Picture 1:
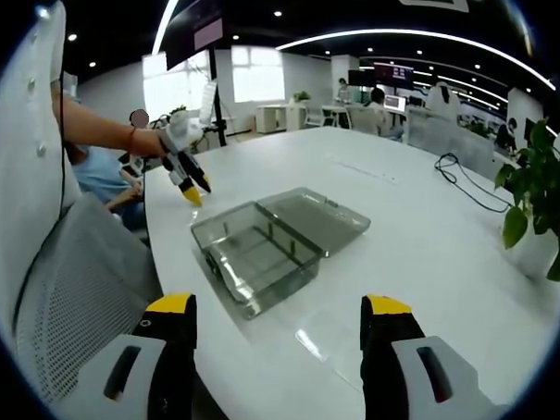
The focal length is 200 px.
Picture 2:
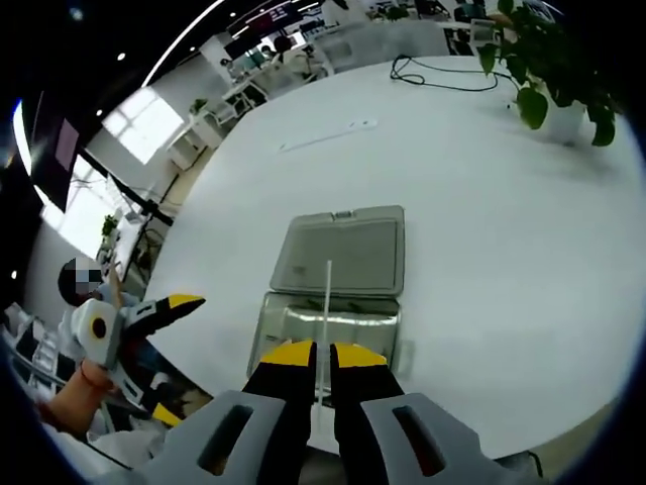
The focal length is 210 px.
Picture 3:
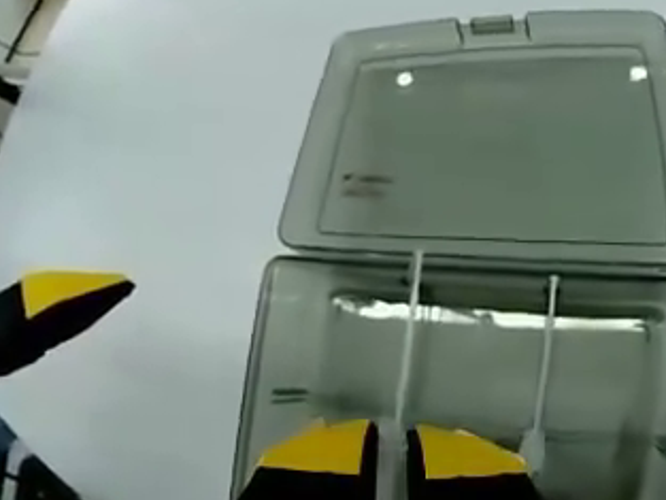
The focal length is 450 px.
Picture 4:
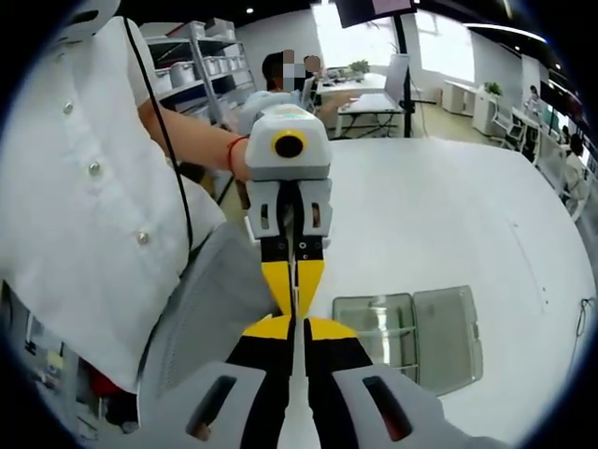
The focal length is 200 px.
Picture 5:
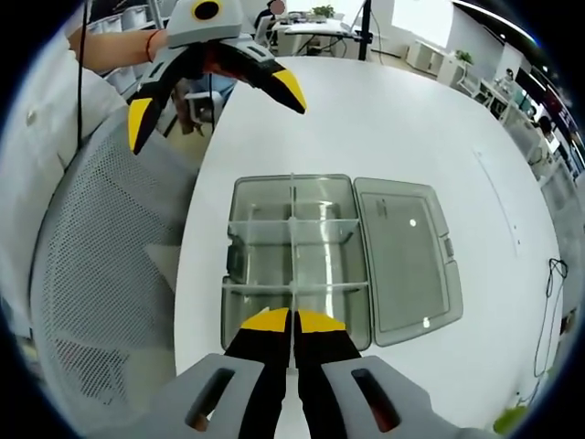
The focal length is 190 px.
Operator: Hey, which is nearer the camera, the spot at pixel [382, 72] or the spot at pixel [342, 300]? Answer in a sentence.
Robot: The spot at pixel [342, 300] is closest.
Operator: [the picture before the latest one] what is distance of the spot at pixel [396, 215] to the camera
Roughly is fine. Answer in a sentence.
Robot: I'd say 0.4 metres.
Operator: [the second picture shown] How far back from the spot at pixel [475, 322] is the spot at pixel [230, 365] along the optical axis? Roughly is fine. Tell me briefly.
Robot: 0.1 metres, approximately.
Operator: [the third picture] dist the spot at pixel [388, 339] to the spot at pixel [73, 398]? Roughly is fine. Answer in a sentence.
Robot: It comes to 0.3 metres.
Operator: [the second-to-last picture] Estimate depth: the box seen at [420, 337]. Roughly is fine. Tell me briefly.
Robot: 0.2 metres.
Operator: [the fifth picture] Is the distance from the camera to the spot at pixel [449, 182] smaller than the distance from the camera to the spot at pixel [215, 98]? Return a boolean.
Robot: True
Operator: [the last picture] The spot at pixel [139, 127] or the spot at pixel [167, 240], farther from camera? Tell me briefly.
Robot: Probably the spot at pixel [167, 240].
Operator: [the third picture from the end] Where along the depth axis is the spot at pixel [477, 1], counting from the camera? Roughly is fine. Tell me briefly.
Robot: 0.2 metres.
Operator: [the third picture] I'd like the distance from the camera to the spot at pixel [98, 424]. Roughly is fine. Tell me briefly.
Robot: Close to 0.3 metres.
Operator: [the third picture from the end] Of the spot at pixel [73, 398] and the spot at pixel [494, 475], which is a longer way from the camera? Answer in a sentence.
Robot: The spot at pixel [73, 398], it's more distant.
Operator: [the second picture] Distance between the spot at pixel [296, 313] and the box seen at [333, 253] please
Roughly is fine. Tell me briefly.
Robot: roughly 0.1 metres
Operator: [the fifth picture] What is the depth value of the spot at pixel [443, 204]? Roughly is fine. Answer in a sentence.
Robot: That's 0.2 metres.
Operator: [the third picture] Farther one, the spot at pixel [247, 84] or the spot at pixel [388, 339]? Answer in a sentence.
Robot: The spot at pixel [247, 84] is the farther one.
